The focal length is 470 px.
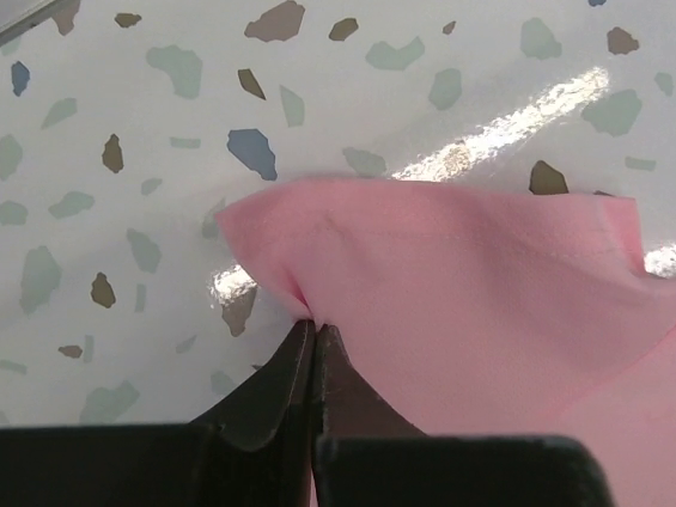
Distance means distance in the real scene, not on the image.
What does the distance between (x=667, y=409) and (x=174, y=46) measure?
214mm

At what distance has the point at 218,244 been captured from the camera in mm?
164

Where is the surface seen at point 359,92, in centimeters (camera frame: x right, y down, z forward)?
(0.7, -5.5, 15.8)

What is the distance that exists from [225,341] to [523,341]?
0.10 meters

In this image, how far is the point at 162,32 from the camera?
0.518 feet

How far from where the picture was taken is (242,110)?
16.0cm

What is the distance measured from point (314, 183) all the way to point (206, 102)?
46 mm

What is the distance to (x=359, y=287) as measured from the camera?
16.2 cm

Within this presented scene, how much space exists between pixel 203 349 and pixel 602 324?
0.458 ft

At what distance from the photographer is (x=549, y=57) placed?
15.6cm

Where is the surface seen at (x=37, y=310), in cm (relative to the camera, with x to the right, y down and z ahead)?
(-10.9, 2.1, 16.8)

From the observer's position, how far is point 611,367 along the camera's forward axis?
160 mm

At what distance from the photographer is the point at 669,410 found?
0.16 metres

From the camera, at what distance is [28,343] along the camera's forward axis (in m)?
0.17

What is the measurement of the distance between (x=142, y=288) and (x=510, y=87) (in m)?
0.15

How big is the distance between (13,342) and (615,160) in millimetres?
224

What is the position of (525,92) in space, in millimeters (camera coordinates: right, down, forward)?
(64, -55, 157)

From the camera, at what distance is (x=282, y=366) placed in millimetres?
103
